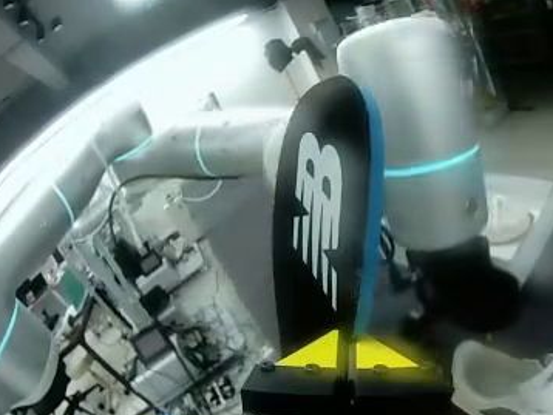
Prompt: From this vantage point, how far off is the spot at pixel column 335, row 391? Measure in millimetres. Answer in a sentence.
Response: From where the picture was taken, the spot at pixel column 335, row 391 is about 72mm away.

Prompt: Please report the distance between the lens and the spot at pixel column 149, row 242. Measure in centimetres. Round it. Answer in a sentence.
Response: The depth of the spot at pixel column 149, row 242 is 376cm.

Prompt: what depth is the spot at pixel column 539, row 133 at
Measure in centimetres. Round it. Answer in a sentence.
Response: From where the picture was taken, the spot at pixel column 539, row 133 is about 225cm away.

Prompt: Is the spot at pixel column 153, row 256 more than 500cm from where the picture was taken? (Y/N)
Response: N

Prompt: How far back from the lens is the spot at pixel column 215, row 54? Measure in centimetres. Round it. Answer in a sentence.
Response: The spot at pixel column 215, row 54 is at a depth of 441cm.

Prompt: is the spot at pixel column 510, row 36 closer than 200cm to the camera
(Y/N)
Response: N

